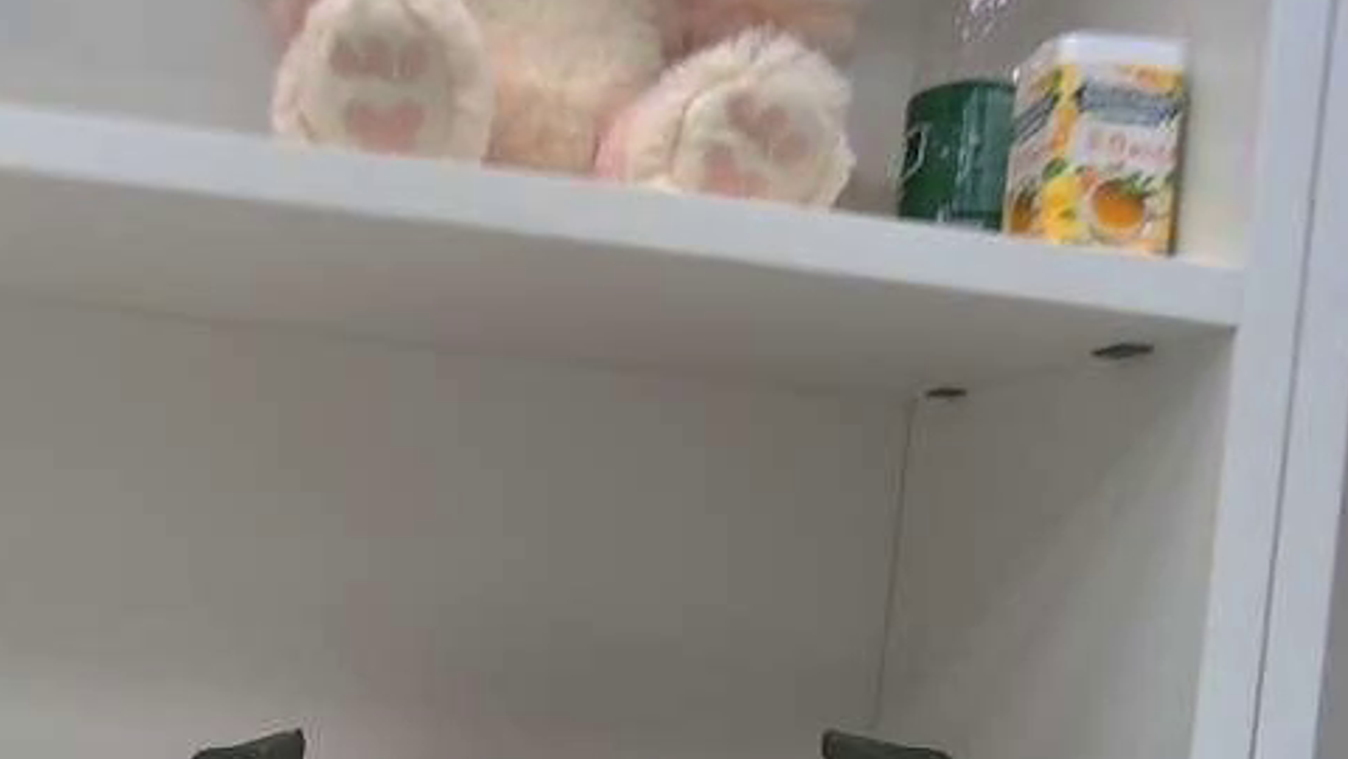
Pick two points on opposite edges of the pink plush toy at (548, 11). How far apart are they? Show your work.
Actual size ~ 23.2 cm
Edges: (265, 11), (855, 11)
Size in the image = 855 - 265 = 590 px
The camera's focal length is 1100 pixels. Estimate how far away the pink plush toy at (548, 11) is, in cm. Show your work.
Depth = focal length * actual size / size in the image = 1100 * 23.2 / 590 = 43.3 cm
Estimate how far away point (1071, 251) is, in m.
0.317
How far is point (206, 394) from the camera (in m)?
0.541
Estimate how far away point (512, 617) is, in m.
0.549
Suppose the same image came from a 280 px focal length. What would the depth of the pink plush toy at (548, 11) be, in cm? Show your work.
Depth = focal length * actual size / size in the image = 280 * 23.2 / 590 = 11.0 cm
